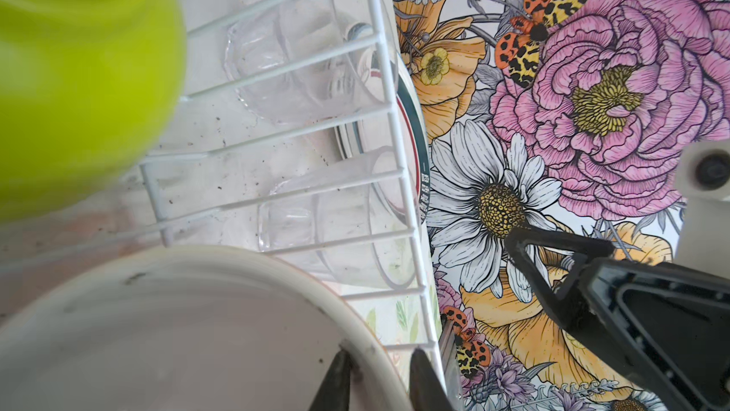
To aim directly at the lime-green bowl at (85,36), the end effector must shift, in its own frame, up.
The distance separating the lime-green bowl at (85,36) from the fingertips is 4.4 inches.
